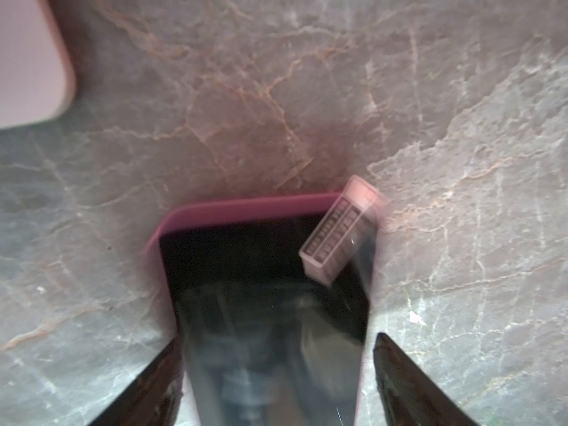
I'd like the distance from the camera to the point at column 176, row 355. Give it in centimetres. 8.4 centimetres
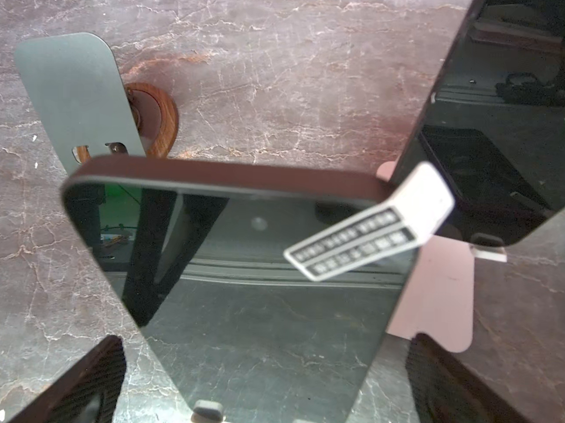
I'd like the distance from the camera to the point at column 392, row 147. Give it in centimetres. 23.5 centimetres
